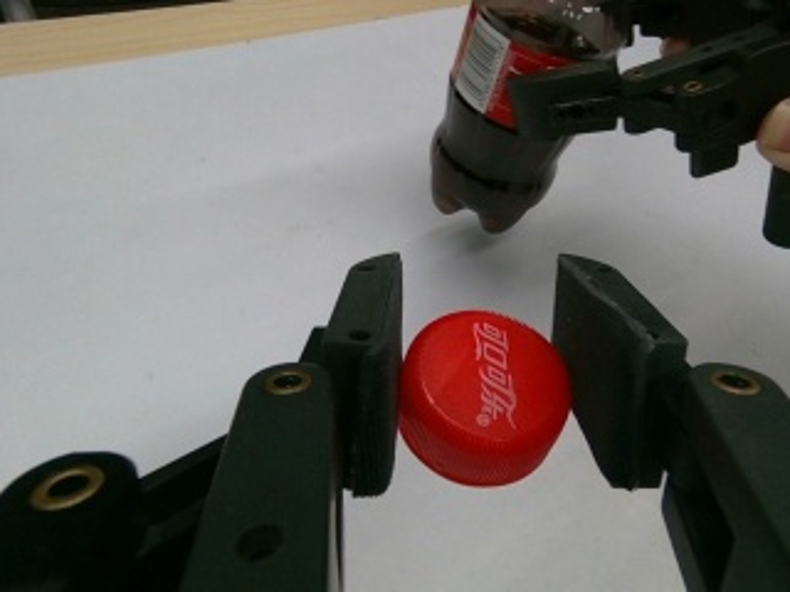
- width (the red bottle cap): 2.8cm
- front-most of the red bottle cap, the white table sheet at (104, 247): The red bottle cap
